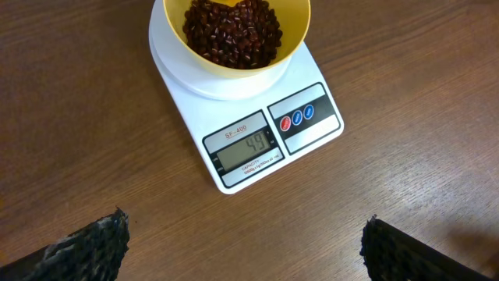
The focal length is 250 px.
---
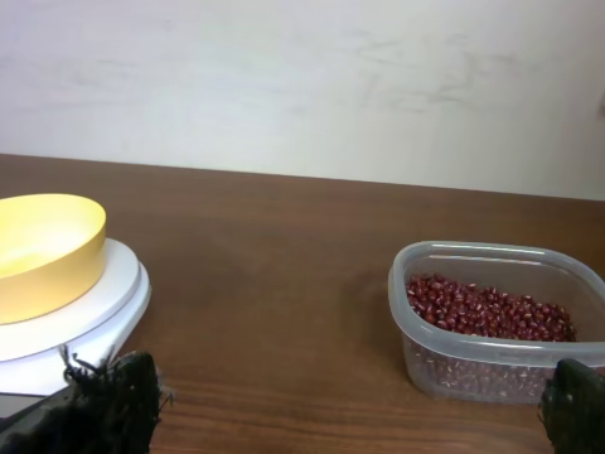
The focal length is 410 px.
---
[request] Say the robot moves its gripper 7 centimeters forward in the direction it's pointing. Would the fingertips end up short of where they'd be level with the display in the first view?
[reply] yes
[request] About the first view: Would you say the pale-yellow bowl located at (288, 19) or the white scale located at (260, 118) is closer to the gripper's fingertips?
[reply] the white scale
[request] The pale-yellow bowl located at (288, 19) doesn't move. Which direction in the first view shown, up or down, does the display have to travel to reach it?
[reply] up
